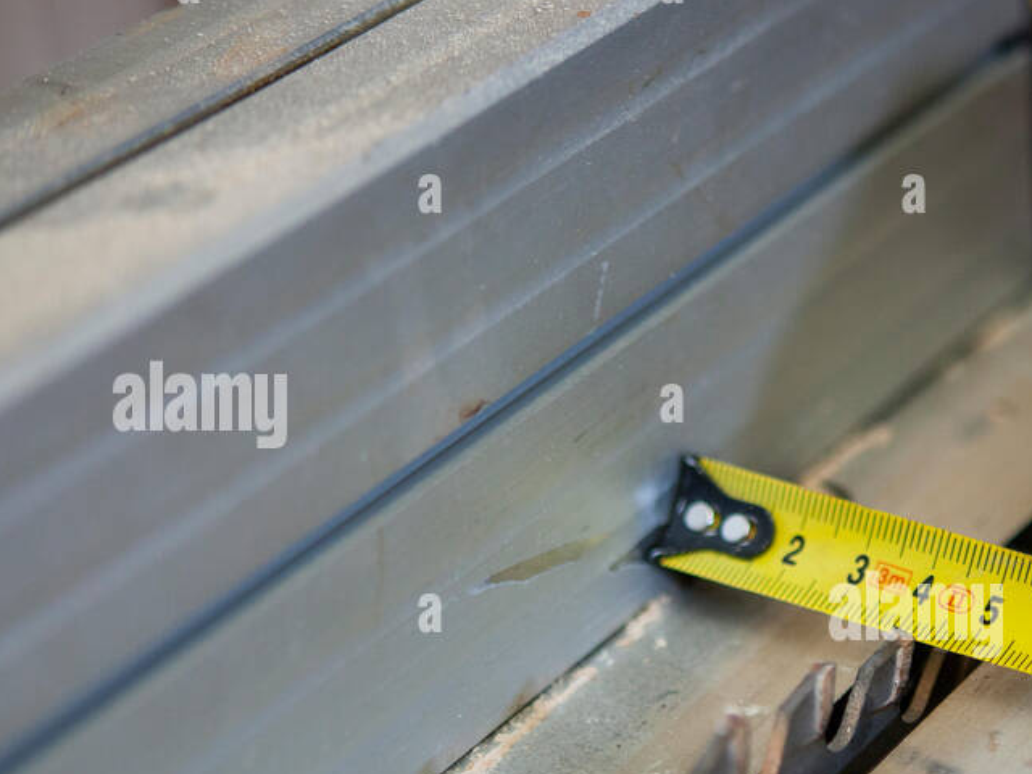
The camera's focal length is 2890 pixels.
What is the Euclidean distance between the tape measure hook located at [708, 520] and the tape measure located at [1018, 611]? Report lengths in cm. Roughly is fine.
Measured in 3D, the distance from the tape measure hook located at [708, 520] to the tape measure located at [1018, 611] is 5 cm.
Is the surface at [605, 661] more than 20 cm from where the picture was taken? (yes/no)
yes
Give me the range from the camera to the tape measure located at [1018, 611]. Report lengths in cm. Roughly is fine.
The photo places the tape measure located at [1018, 611] at a depth of 39 cm.
